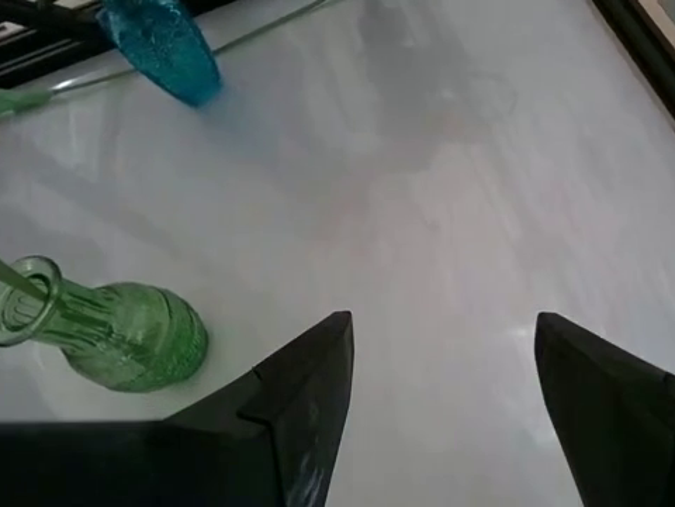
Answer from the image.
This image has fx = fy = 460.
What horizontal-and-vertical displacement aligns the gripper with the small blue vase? 9.3 inches to the left, 4.2 inches up.
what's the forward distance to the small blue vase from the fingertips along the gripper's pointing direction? 13.7 inches.
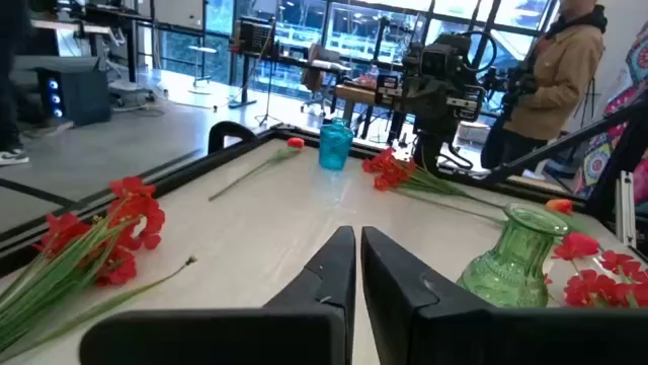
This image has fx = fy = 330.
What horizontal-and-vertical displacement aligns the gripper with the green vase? 5.2 inches to the right, 4.2 inches down.
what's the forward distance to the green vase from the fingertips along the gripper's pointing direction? 5.0 inches.
